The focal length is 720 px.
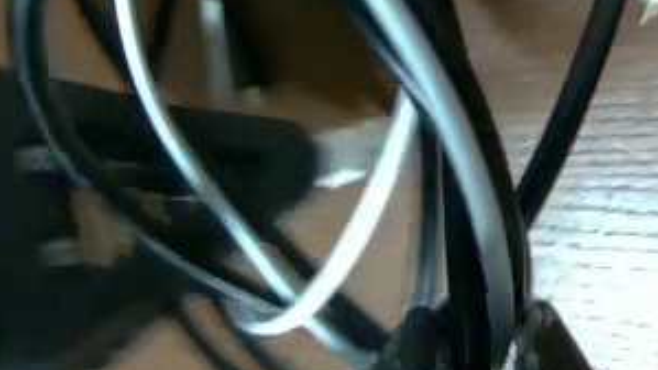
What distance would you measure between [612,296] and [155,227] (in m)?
0.115

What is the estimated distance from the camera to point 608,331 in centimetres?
18.7

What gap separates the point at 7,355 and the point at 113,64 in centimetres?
14.8

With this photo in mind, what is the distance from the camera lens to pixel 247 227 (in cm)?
16.7

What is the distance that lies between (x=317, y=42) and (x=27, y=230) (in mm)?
99

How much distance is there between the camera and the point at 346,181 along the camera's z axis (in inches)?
8.84

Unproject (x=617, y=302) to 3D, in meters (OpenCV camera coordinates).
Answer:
(0.077, 0.032, 0.184)

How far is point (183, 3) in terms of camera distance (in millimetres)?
242

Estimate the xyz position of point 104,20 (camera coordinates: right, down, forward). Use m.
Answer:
(-0.077, -0.058, 0.264)

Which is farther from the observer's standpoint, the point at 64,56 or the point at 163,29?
the point at 64,56

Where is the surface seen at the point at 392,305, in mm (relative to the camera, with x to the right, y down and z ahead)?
(21, 38, 230)

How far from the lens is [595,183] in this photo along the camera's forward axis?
0.582 ft

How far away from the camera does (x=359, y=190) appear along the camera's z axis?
0.223m

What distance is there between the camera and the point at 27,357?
142 mm

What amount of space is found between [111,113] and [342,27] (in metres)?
0.071

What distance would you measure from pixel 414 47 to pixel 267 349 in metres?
0.199

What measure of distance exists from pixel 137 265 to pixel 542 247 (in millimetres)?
102

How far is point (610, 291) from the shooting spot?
184 millimetres

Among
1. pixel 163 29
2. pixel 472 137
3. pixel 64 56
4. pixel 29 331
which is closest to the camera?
pixel 472 137

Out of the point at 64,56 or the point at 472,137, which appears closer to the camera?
the point at 472,137

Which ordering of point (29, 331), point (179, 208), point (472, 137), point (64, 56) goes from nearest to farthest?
point (472, 137) → point (29, 331) → point (179, 208) → point (64, 56)

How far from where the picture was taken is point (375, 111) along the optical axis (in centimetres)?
21.0
